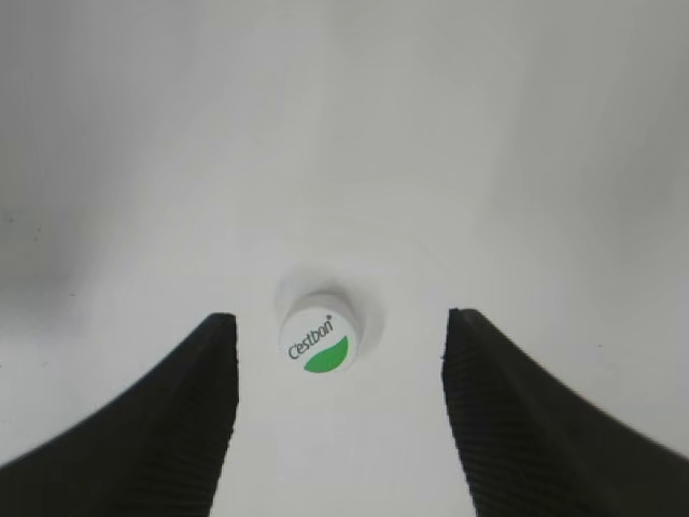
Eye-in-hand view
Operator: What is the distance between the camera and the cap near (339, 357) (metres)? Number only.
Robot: 0.20
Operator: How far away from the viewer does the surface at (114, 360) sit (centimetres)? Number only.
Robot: 22
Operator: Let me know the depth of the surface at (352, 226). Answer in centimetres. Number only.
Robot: 20
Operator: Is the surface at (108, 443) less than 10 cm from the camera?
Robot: yes
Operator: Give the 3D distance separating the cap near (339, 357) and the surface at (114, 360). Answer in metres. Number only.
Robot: 0.10
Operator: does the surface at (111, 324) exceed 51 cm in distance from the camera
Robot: no
